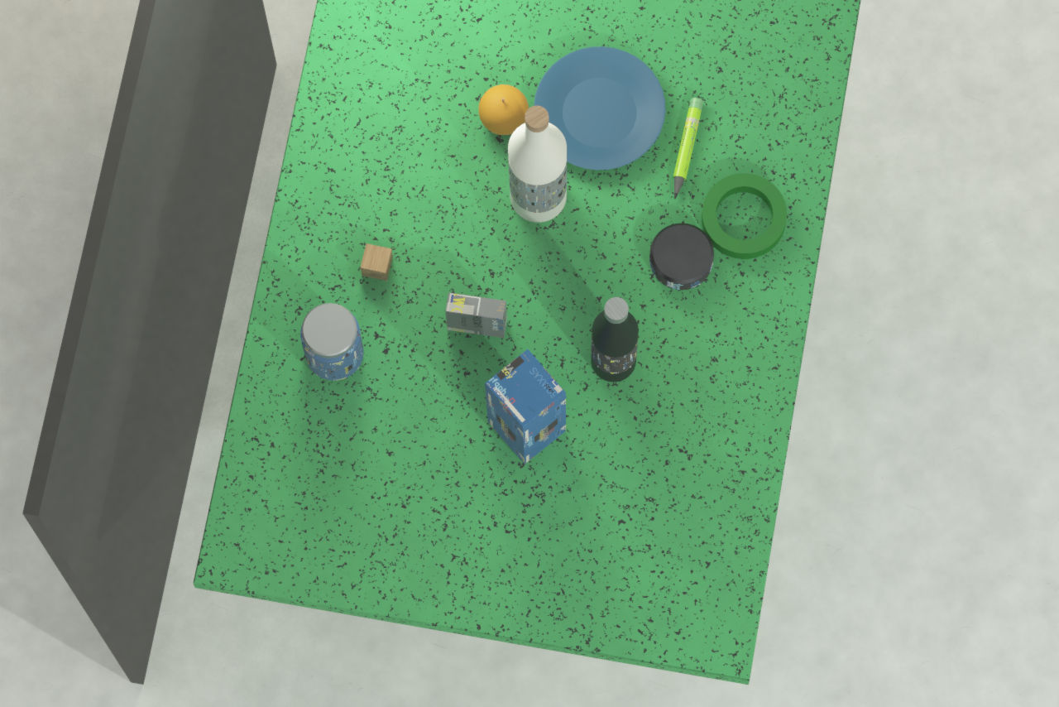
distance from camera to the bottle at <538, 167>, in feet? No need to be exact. 14 feet.
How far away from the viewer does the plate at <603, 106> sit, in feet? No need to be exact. 15 feet.
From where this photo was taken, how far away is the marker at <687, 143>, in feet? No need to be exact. 15 feet.
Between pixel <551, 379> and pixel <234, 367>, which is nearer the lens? Pixel <551, 379>.
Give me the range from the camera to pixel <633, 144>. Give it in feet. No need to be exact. 15 feet.
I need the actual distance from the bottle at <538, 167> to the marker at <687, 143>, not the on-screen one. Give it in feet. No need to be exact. 1 foot.
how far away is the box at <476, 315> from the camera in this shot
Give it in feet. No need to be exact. 14 feet.
